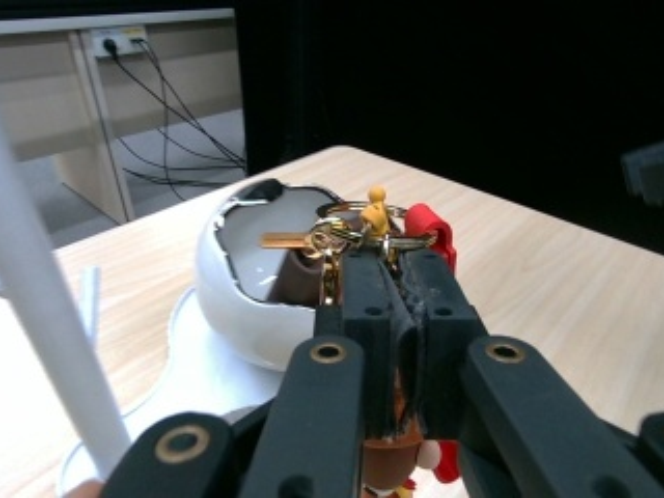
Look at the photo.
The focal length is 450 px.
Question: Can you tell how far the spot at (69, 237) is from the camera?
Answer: approx. 171.1 cm

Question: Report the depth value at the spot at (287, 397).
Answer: approx. 6.2 cm

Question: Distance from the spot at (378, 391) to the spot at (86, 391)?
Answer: approx. 17.5 cm

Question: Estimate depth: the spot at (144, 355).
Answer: approx. 32.9 cm

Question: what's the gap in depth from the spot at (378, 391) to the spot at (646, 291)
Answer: approx. 30.8 cm

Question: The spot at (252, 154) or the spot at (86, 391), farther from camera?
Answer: the spot at (252, 154)

